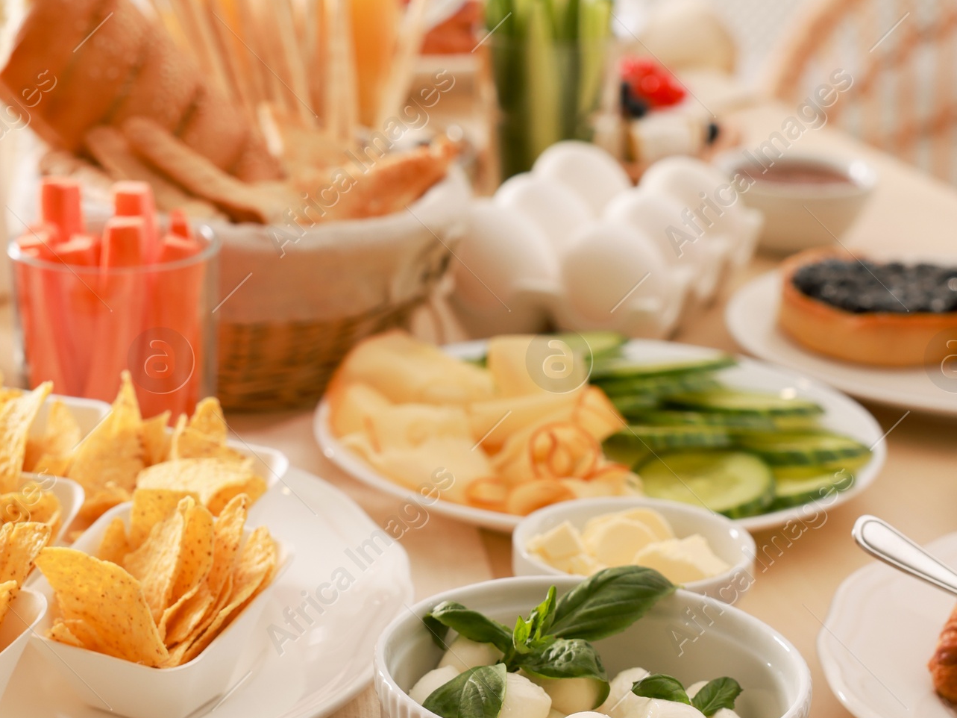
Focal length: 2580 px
measured depth of the baguette piece at (80,42) (cm) = 114.3
the baguette piece at (80,42) ↔ the white plate with cucumber at (702,436) distance (cm) = 32.1
the spot at pixel (860,287) range from camera (cm) = 119.3
estimated depth of the white plate with cucumber at (702,436) (cm) = 108.1
measured depth of the spot at pixel (45,82) (cm) = 114.5
the spot at pixel (806,212) distance from lens (cm) = 135.2
measured depth of the spot at pixel (105,111) (cm) = 116.3
